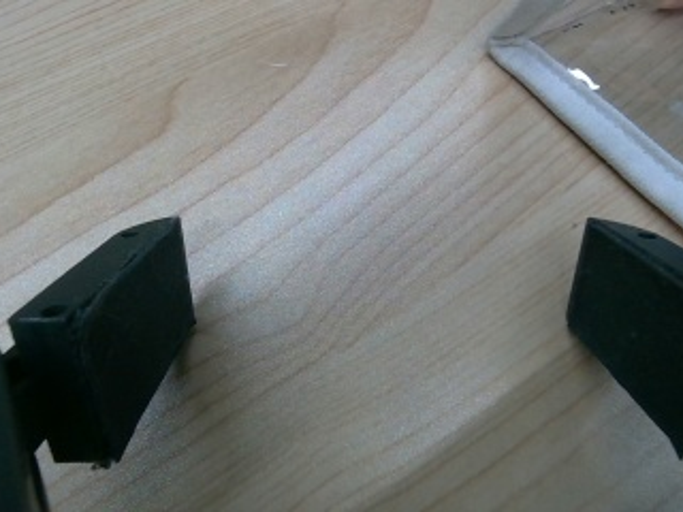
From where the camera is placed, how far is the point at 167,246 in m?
0.082

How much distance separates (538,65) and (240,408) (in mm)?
114

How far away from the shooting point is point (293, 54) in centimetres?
13.1

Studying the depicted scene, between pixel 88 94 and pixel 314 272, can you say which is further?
pixel 88 94

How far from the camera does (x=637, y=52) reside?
130mm

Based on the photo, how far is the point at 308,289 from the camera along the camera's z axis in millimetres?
103

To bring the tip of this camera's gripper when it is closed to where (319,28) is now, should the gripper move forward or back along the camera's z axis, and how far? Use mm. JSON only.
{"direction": "forward", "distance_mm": 23}

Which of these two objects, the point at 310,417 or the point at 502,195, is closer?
the point at 310,417

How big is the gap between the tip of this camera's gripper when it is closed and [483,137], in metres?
0.042

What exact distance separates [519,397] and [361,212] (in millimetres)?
53

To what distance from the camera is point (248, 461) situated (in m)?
0.089

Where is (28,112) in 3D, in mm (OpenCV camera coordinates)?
(-83, -38, 123)

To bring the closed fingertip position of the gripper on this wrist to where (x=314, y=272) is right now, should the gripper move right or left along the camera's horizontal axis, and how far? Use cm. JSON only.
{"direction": "left", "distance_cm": 1.8}

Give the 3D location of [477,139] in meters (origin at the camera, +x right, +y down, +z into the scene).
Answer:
(0.035, -0.030, 0.119)

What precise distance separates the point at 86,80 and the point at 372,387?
11.2 cm

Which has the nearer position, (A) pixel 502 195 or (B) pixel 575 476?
(B) pixel 575 476

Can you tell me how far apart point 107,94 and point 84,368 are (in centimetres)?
9.1

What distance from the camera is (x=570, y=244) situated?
0.351 ft

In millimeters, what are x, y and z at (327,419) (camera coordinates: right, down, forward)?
(-3, 32, 92)

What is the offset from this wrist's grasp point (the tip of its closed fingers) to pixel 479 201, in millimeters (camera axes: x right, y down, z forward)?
(21, -15, 0)

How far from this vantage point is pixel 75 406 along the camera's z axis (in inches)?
2.50

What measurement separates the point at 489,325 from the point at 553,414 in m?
0.021

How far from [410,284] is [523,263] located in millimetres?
27

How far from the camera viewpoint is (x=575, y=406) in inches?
3.62

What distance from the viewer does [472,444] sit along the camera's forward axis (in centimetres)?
8.9
